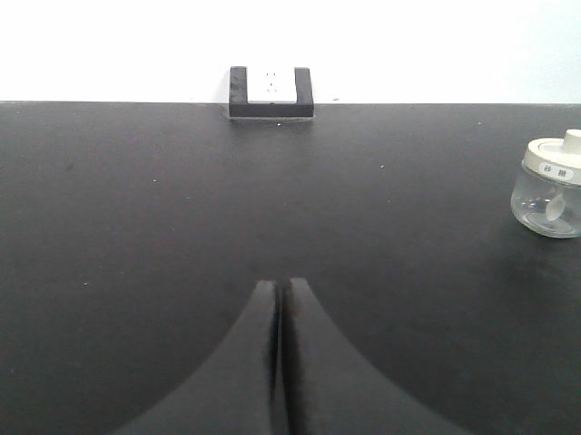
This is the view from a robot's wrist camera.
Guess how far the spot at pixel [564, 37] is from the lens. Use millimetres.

842 millimetres

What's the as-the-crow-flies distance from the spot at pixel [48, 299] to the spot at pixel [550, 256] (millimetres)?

436 millimetres

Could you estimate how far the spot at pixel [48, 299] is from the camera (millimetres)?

345 millimetres

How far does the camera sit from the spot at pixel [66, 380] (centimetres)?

28.0 centimetres

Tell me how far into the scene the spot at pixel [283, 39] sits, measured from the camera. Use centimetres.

79.9 centimetres

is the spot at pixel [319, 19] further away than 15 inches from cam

yes

